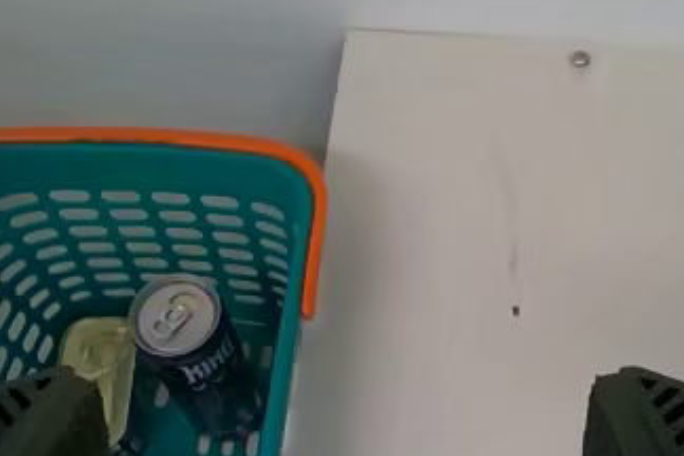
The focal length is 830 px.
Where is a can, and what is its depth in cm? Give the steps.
Position in the image: (186, 340)
Edges: (157, 377), (237, 340)
Apparent span = sqrt((237 - 157)^2 + (377 - 340)^2) = 88 px
True span: about 5.2 cm
Depth = focal length * true span / apparent span = 830 * 5.2 / 88 = 49.0 cm
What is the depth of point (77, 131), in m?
0.516
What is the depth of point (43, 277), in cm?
60.0
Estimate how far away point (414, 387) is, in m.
0.474
